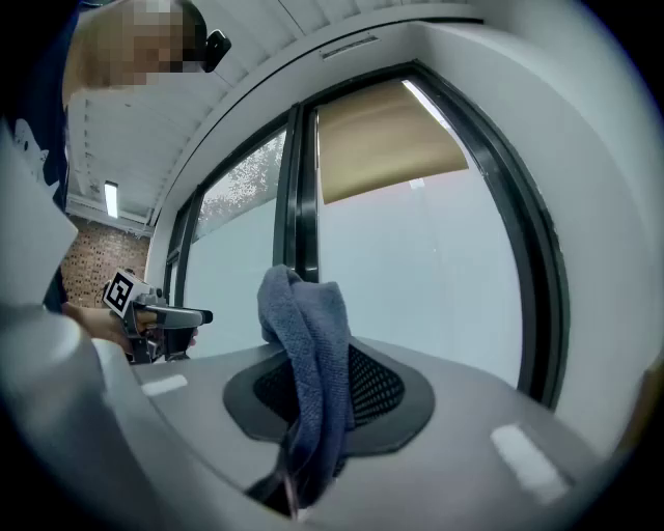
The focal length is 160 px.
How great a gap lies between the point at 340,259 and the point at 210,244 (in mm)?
1196

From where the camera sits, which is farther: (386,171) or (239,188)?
(239,188)

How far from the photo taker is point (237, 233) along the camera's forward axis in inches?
37.05

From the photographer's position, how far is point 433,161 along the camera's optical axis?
0.466 meters

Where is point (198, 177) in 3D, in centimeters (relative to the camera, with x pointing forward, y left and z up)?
(144.5, 166.3, 103.9)

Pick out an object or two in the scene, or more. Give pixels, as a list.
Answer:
- cloth (307,379)

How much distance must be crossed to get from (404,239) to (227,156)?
187.8 cm

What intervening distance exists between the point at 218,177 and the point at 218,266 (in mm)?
1153

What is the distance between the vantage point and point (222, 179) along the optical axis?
1320 mm

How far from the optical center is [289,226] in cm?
63.7

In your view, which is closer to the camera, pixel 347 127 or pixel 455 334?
pixel 455 334

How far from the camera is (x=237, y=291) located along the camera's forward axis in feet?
2.678

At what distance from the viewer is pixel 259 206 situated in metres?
0.891

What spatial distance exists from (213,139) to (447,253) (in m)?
2.028

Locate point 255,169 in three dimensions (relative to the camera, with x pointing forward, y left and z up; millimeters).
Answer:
(1045, 599, 718)

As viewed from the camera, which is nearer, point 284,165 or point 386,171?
point 386,171

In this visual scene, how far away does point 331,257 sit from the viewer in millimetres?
578

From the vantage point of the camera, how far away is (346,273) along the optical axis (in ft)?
1.778
